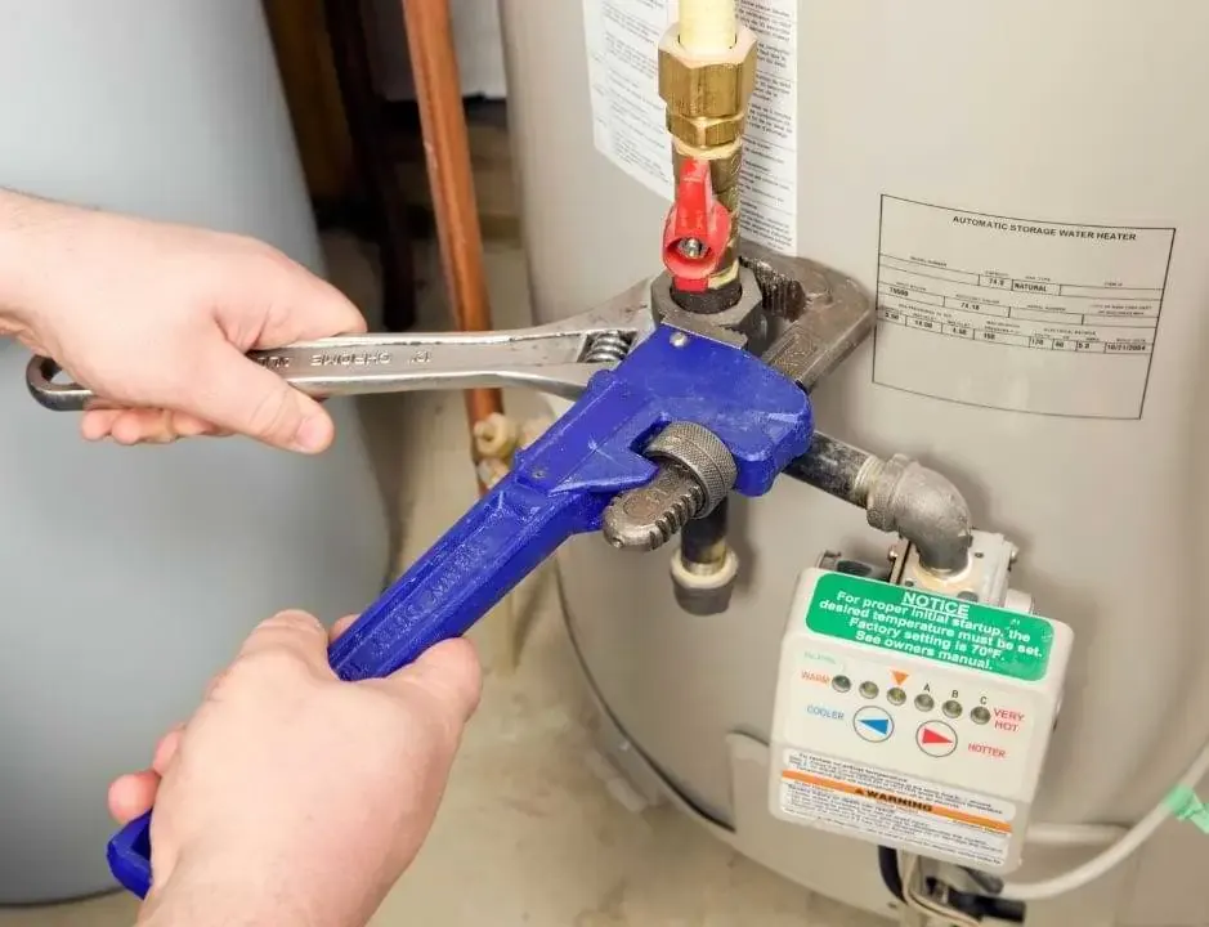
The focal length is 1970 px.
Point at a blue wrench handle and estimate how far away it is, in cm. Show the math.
Position in the image: (556, 505)
Endpoints: (108, 850), (757, 361)
Apparent span = √((757 - 108)² + (850 - 361)²) = 813 px
Physical span ≈ 27.8 cm
Distance from the camera = focal length · physical span / apparent span = 1970 · 27.8 / 813 = 67.4 cm
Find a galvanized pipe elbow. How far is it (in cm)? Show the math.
Position in the image: (919, 510)
Endpoints: (869, 462), (968, 558)
Apparent span = √((968 - 869)² + (558 - 462)²) = 138 px
Physical span ≈ 4.9 cm
Distance from the camera = focal length · physical span / apparent span = 1970 · 4.9 / 138 = 69.9 cm
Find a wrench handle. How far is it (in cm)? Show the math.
Position in the image: (428, 605)
Endpoints: (111, 868), (582, 489)
Apparent span = √((582 - 111)² + (868 - 489)²) = 605 px
Physical span ≈ 20.6 cm
Distance from the camera = focal length · physical span / apparent span = 1970 · 20.6 / 605 = 67.1 cm
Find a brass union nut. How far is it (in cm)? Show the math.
Position in the image: (707, 76)
Endpoints: (659, 79), (755, 75)
Apparent span = √((755 - 659)² + (79 - 75)²) = 96 px
Physical span ≈ 3.1 cm
Distance from the camera = focal length · physical span / apparent span = 1970 · 3.1 / 96 = 63.6 cm
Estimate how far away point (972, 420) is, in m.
0.732
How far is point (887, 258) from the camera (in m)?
0.694
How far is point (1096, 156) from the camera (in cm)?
63.8
